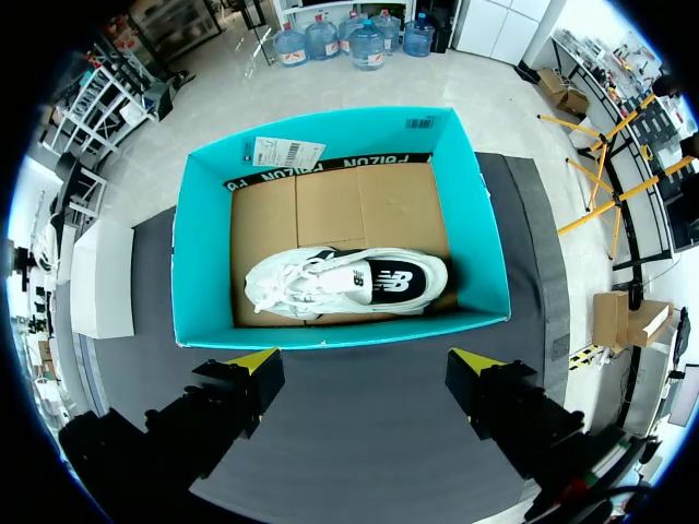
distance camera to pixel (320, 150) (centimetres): 32
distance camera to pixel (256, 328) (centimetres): 36
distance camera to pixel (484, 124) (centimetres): 131
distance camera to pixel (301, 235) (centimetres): 38
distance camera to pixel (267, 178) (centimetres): 38
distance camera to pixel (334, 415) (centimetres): 34
